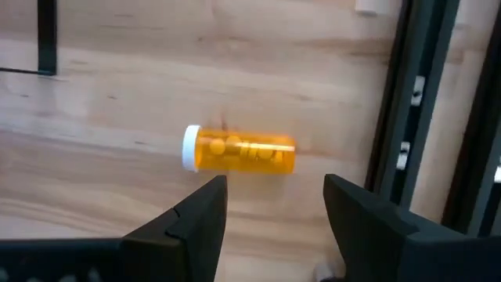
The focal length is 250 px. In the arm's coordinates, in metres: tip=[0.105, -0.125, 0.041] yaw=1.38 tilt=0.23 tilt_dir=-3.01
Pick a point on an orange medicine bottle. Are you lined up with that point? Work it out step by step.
Orange medicine bottle: pixel (216, 149)
Spot straight below the gripper: (278, 161)
Offset right in the picture ≈ -0.037 m
Offset up in the picture ≈ 0.008 m
Picture right, in the arm's axes = (cos(yaw), sin(yaw)) = (cos(1.38), sin(1.38)) = (0.190, 0.982)
Picture up, in the arm's axes = (-sin(yaw), cos(yaw)) = (-0.982, 0.190)
Move = offset right × picture right + offset up × picture up = -0.037 × (0.190, 0.982) + 0.008 × (-0.982, 0.190) = (-0.015, -0.035) m
Target = tip + move = (0.105, -0.125) + (-0.015, -0.035) = (0.090, -0.160) m
Distance to move = √((-0.015)² + (-0.035)²) = 0.038 m
Lined up (within 0.02 m)? 0.038 ≥ 0.02, so no
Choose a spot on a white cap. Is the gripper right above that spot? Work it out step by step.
White cap: pixel (192, 129)
Spot straight below the gripper: (278, 161)
Offset right in the picture ≈ -0.049 m
Offset up in the picture ≈ 0.020 m
Picture right, in the arm's axes = (cos(yaw), sin(yaw)) = (cos(1.38), sin(1.38)) = (0.190, 0.982)
Picture up, in the arm's axes = (-sin(yaw), cos(yaw)) = (-0.982, 0.190)
Move = offset right × picture right + offset up × picture up = -0.049 × (0.190, 0.982) + 0.020 × (-0.982, 0.190) = (-0.029, -0.044) m
Target = tip + move = (0.105, -0.125) + (-0.029, -0.044) = (0.076, -0.169) m
Distance to move = √((-0.029)² + (-0.044)²) = 0.053 m
Lined up (within 0.02 m)? 0.053 ≥ 0.02, so no
